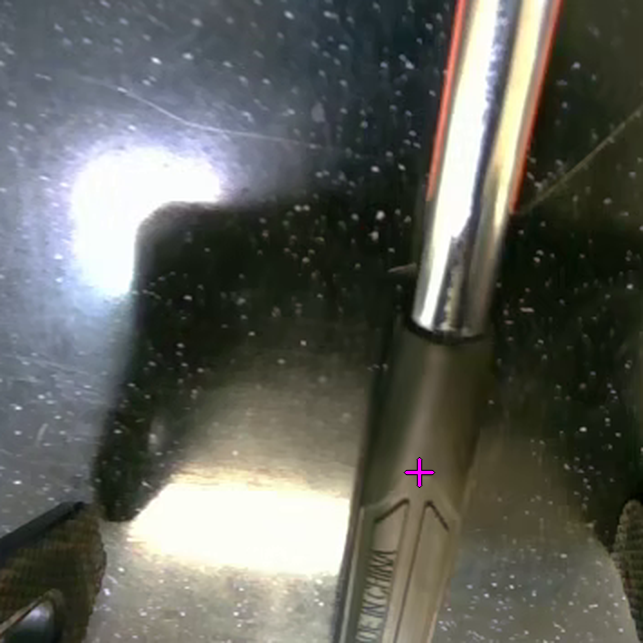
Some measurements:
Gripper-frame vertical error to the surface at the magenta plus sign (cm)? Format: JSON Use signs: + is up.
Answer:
{"up_cm": 1.2}
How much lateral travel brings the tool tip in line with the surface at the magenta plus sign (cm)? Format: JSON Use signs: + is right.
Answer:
{"right_cm": 0.9}
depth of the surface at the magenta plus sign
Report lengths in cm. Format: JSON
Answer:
{"value_cm": 9.1}
